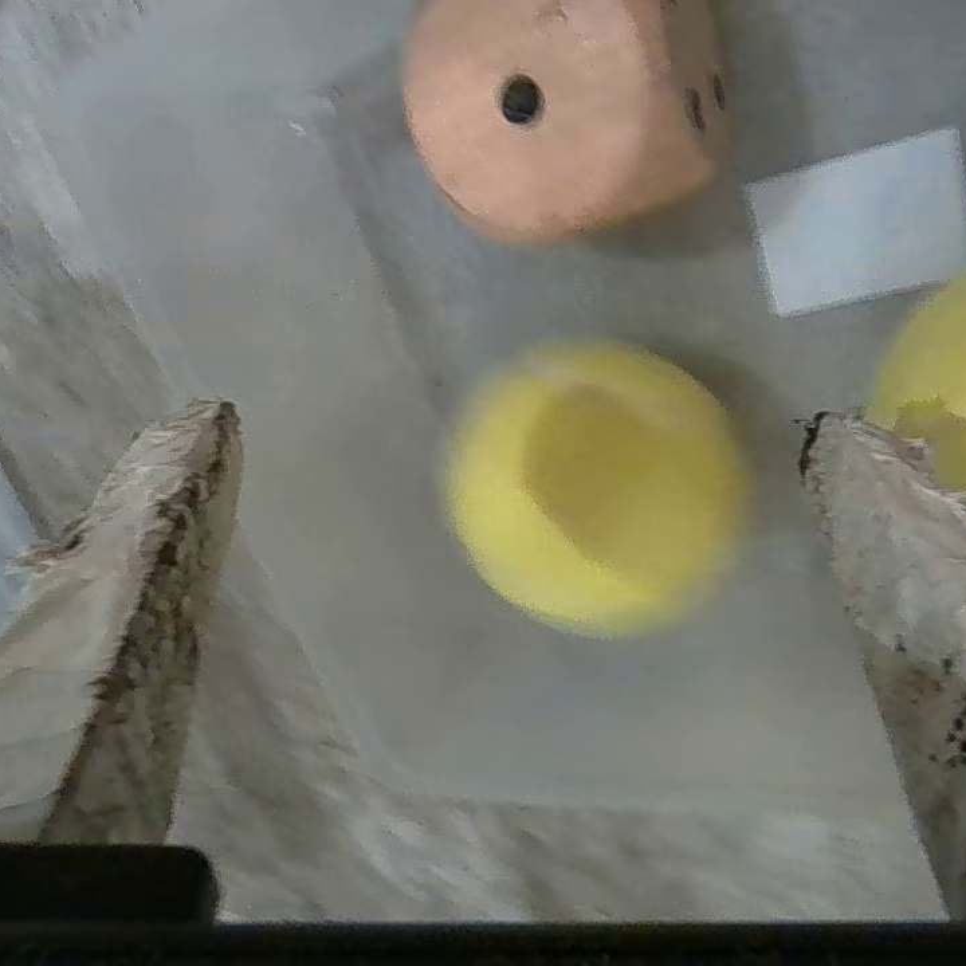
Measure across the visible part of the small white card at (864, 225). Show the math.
Actual span ≈ 3.1 cm
Edges: (848, 155), (881, 296)
Apparent span = √((881 - 848)² + (296 - 155)²) = 145 px
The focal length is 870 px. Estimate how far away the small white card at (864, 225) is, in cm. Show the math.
Distance from the camera = focal length × actual span / apparent span = 870 × 3.1 / 145 = 18.6 cm
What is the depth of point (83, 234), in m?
0.296
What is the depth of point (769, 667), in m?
0.246
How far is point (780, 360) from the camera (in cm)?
20.7
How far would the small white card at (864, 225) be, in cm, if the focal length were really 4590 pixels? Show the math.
Distance from the camera = focal length × actual span / apparent span = 4590 × 3.1 / 145 = 98.1 cm
